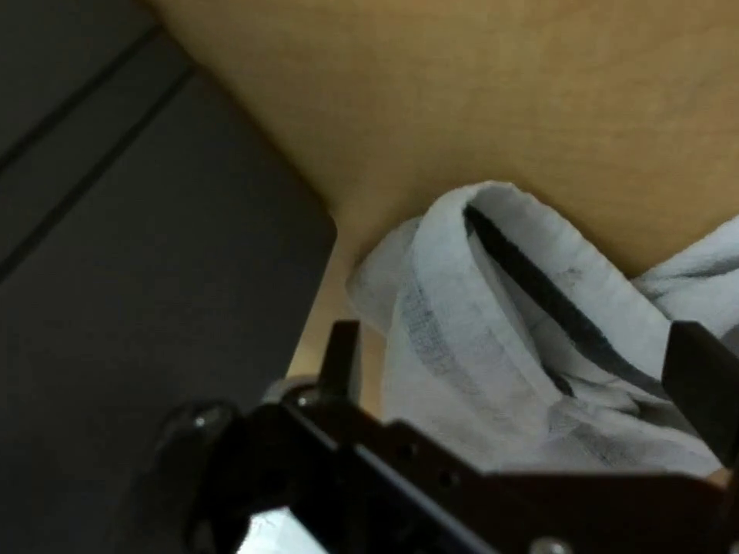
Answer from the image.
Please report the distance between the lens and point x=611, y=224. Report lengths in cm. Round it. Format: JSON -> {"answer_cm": 22}
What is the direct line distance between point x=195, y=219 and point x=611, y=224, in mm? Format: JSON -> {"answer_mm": 154}
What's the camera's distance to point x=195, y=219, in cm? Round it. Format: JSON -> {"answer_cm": 19}
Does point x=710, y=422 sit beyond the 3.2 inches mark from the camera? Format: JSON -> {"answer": true}
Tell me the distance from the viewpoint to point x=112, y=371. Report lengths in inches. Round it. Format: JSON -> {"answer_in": 6}
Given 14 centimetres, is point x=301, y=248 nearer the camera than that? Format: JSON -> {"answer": false}
